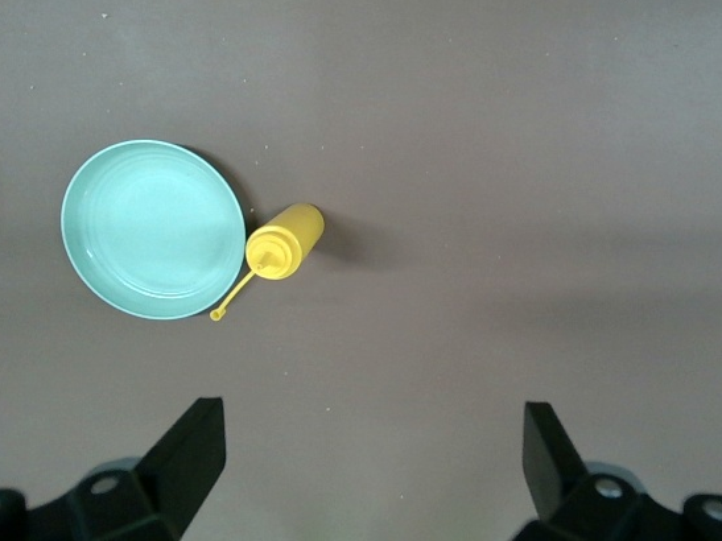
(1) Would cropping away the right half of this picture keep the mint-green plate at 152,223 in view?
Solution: yes
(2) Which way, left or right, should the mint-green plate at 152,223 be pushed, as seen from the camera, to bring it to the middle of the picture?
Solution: right
